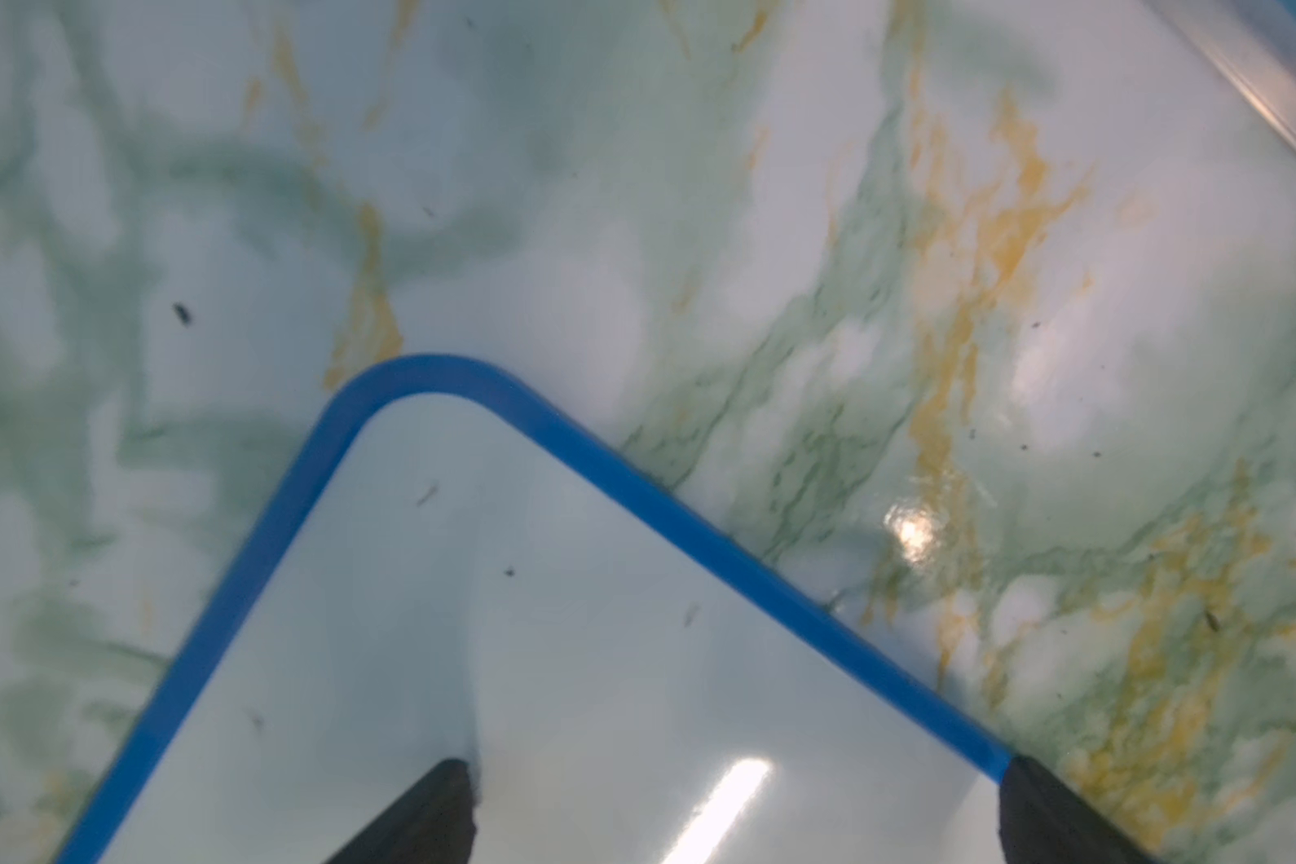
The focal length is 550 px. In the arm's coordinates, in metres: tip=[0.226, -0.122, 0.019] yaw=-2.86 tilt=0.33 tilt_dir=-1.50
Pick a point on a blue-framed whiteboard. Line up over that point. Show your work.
Blue-framed whiteboard: pixel (503, 721)
Where the gripper would land: (714, 765)
Gap right in the picture ≈ -0.038 m
Gap up in the picture ≈ 0.009 m
Picture right, in the arm's axes = (cos(yaw), sin(yaw)) = (cos(-2.86), sin(-2.86)) = (-0.961, -0.278)
Picture up, in the arm's axes = (-sin(yaw), cos(yaw)) = (0.278, -0.961)
Move = gap right · picture right + gap up · picture up = -0.038 · (-0.961, -0.278) + 0.009 · (0.278, -0.961) = (0.039, 0.002) m
Target = tip + move = (0.226, -0.122) + (0.039, 0.002) = (0.265, -0.120) m
Distance to move = √(0.039² + 0.002²) = 0.039 m
Lined up already (within 0.02 m)? 0.039 ≥ 0.02, so no
